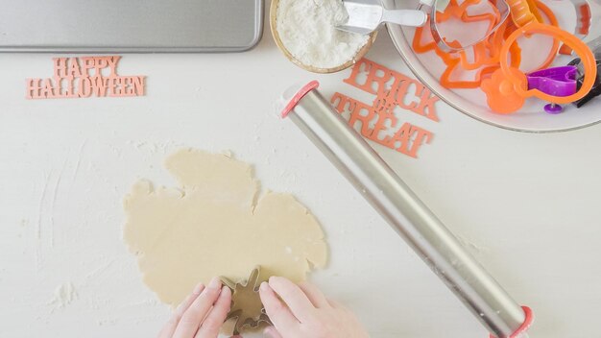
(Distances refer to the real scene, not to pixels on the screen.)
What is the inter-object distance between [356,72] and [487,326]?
0.36 metres

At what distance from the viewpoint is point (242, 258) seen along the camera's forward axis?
656 mm

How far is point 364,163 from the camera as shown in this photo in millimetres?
616

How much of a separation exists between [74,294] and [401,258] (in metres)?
0.43

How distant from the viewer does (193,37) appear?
0.65 meters

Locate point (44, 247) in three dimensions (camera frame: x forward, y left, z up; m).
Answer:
(0.66, 0.34, -0.10)

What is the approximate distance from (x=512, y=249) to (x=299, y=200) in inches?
11.4

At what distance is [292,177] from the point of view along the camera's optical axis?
0.67m

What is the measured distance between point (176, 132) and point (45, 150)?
0.17 metres

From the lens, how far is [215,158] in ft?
2.17

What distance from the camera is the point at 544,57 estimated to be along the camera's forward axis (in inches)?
25.1

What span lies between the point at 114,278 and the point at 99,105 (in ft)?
0.75

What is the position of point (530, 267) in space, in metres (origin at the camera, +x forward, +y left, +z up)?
(0.66, -0.30, -0.13)

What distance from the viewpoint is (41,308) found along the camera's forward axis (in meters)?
0.65

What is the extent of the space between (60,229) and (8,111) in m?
0.17

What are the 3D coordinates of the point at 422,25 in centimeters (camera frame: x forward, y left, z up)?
(61, -15, 17)

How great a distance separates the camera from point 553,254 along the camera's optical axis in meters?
0.66

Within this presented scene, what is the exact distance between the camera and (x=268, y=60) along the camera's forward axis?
67cm
